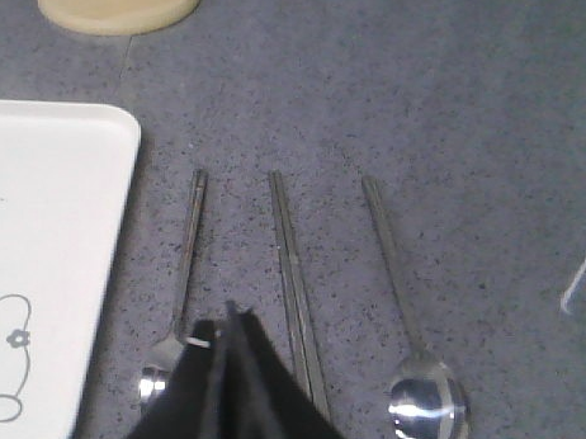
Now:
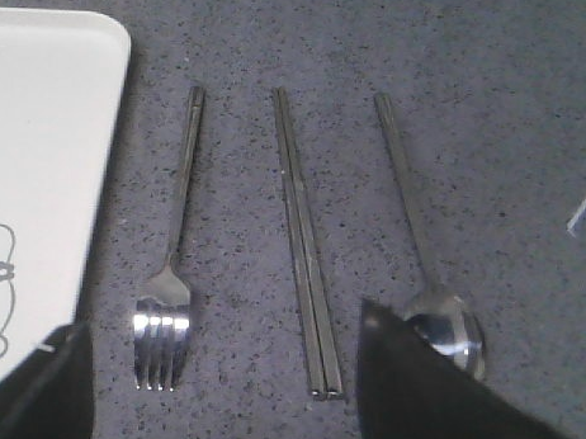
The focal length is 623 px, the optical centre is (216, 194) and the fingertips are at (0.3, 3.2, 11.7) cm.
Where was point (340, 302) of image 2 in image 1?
[333, 368]
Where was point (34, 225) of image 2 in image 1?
[49, 296]
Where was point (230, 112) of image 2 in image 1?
[230, 192]
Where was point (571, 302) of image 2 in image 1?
[548, 368]
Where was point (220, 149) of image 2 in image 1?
[221, 225]
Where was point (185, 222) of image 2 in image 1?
[189, 292]
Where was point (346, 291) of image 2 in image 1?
[339, 357]
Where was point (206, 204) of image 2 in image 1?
[207, 276]
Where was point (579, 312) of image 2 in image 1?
[556, 377]
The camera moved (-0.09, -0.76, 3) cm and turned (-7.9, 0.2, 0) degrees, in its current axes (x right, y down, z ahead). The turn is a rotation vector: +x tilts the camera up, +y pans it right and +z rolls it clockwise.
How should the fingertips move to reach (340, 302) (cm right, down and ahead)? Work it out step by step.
Match in image 1: (333, 368)
Lens distortion: small
With the camera's turn undone = (333, 368) rotated by (7.9, -0.2, 0) degrees = (327, 278)
Shift in y = 278 - 302 = -24 px
Pixels from centre = 278 - 194 = 84 px
Depth = (focal length × move down - pixels from centre × move ahead) / shift = (623 × (-0.76) - 84 × 3) / (-24) = (-473.48 - 252) / (-24) = -725.48 / (-24) = 30.2 cm
Right of the camera = (x - centre x) × depth / focal length = (340 - 216) × 30.2 / 623 = 6.0 cm
Down from the camera = (y - centre y) × depth / focal length = (302 - 194) × 30.2 / 623 = 5.2 cm
From the fingertips = (right, down, depth) - fingertips = (6.0, 5.2, 30.2) - (0.3, 3.2, 11.7) = (5.7, 2.0, 18.5) cm
Between the fingers? no
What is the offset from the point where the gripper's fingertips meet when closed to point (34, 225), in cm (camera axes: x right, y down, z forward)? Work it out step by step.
Match in image 1: (49, 296)
Lens distortion: small
With the camera's turn undone = (49, 296) rotated by (7.9, -0.2, 0) degrees = (49, 209)
Shift in y = 209 - 225 = -16 px
Pixels from centre = 209 - 194 = 15 px
Depth = (focal length × move down - pixels from centre × move ahead) / shift = (623 × (-0.76) - 15 × 3) / (-16) = (-473.48 - 45) / (-16) = -518.48 / (-16) = 32.4 cm
Right of the camera = (x - centre x) × depth / focal length = (34 - 216) × 32.4 / 623 = -9.5 cm
Down from the camera = (y - centre y) × depth / focal length = (225 - 194) × 32.4 / 623 = 1.6 cm
From the fingertips = (right, down, depth) - fingertips = (-9.5, 1.6, 32.4) - (0.3, 3.2, 11.7) = (-9.8, -1.6, 20.7) cm
Between the fingers? no
